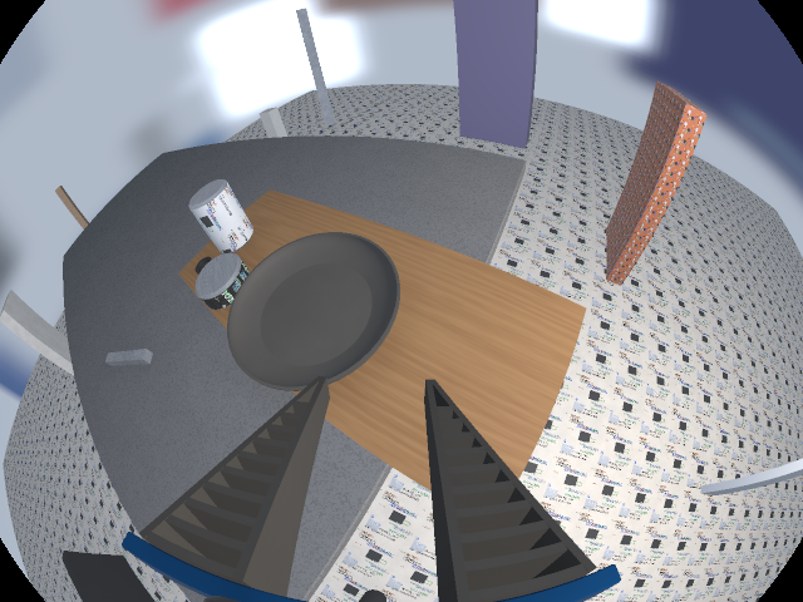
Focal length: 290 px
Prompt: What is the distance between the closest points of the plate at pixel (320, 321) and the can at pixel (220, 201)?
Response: 10.0 cm

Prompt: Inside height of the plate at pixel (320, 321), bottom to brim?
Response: 2.4 cm

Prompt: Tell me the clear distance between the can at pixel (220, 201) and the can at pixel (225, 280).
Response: 3.4 cm

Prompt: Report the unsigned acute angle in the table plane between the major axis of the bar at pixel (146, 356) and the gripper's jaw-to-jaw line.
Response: 6°

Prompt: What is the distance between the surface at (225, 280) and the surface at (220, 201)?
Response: 12.6 cm

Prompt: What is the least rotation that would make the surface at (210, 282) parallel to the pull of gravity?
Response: 90°

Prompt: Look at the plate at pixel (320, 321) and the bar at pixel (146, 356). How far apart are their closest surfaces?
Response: 18.3 cm

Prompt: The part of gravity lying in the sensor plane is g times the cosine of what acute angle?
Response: 55°

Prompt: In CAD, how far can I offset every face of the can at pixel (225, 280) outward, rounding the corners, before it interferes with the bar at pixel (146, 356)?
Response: 12.9 cm

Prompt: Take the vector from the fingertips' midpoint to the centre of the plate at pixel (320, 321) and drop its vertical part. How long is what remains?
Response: 18.4 cm

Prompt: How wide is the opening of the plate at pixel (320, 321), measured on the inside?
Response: 21.1 cm

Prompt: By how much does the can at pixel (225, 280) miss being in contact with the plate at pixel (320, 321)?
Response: 1.3 cm

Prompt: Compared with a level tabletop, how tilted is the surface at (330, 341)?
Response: 0°

